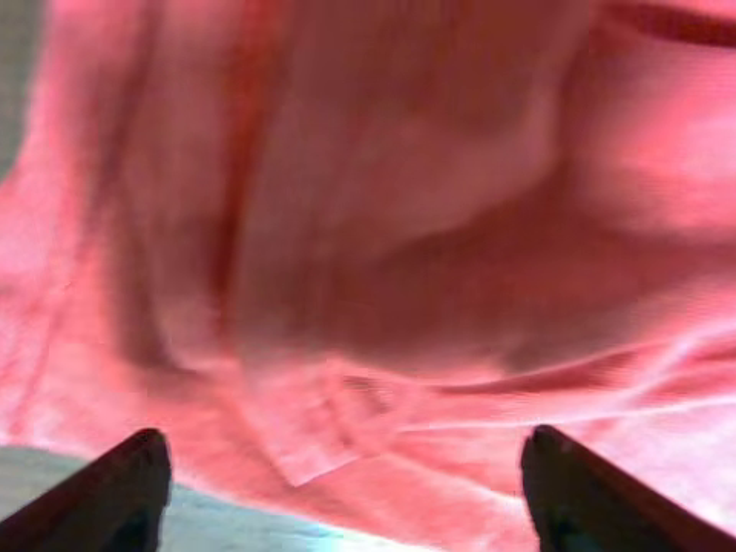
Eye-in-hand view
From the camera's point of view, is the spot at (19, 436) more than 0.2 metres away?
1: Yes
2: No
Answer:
2
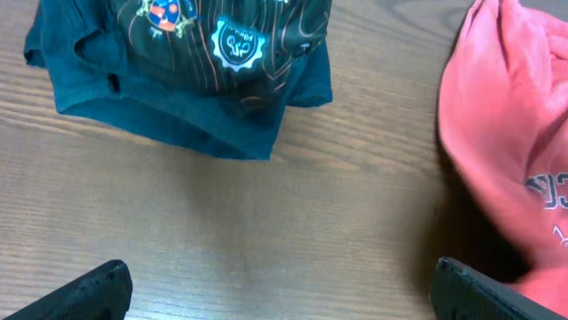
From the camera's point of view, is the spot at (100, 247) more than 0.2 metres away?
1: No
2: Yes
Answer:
2
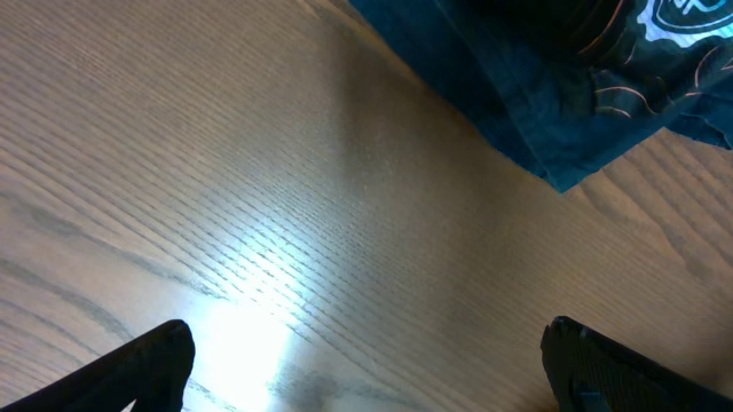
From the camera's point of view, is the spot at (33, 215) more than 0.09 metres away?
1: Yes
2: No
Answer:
1
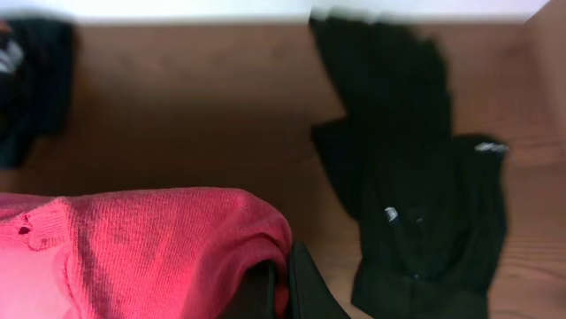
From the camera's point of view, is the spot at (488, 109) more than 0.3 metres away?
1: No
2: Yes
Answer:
2
